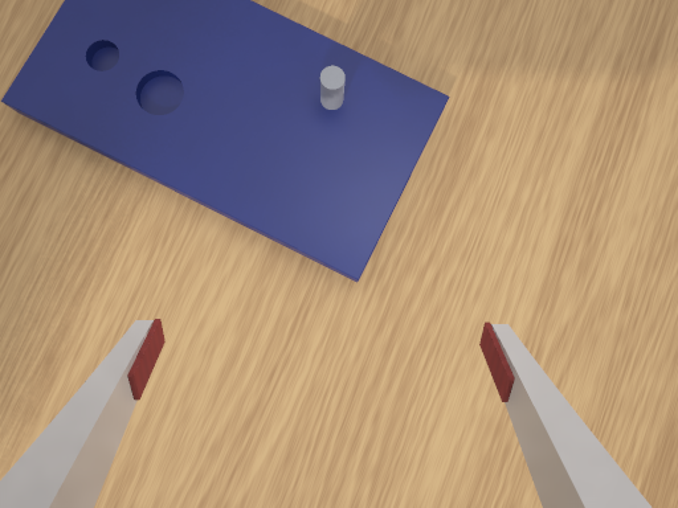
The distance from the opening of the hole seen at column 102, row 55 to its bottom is 0.2in.
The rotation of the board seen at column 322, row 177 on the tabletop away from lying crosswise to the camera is 27 degrees.
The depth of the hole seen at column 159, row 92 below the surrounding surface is 0.2in.
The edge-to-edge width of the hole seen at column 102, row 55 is 0.5in.
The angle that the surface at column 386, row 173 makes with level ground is 0 degrees.
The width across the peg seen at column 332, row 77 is 0.4in.
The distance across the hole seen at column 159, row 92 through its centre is 0.7in.
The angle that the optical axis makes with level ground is 83 degrees.
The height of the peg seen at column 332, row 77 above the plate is 0.7in.
